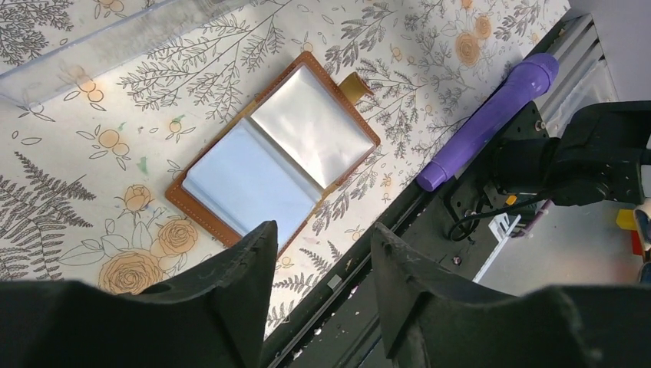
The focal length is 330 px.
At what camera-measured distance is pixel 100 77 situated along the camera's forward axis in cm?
22.1

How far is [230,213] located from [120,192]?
0.077 metres

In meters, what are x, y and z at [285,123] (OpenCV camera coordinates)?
(-0.034, -0.053, 0.270)

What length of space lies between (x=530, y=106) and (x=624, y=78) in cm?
25.3

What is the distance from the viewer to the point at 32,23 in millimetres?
204

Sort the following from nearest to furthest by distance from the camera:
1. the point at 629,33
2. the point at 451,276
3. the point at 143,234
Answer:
1. the point at 451,276
2. the point at 143,234
3. the point at 629,33

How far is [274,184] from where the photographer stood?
10.68 inches

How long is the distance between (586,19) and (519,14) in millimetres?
166

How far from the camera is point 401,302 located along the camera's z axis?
0.088 meters

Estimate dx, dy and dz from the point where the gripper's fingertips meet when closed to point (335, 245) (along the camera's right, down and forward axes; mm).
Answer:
(10, 36, 160)

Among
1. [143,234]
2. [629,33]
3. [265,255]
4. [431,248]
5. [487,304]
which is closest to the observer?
[487,304]

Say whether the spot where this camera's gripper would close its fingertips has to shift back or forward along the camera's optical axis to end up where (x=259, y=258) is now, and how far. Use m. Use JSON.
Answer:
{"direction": "back", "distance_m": 0.040}

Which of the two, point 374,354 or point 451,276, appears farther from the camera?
point 374,354

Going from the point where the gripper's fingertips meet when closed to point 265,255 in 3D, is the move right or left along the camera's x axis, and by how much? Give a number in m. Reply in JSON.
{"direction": "left", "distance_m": 0.020}

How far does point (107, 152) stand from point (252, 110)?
10.5cm

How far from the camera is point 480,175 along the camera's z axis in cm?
38.5

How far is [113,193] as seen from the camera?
22.6cm

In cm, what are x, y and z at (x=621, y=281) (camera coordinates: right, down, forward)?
(51.9, 16.6, 57.6)

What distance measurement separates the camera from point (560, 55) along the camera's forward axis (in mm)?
468

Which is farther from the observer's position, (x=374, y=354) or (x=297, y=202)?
(x=374, y=354)

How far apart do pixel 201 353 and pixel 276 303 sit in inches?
9.17

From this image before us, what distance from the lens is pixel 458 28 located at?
0.376m

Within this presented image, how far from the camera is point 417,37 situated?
0.347 metres

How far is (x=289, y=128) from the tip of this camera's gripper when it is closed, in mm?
142

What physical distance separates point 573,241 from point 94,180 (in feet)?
1.999

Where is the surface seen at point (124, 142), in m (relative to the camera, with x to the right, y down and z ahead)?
(-0.141, -0.032, 0.228)

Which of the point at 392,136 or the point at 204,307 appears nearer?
the point at 204,307
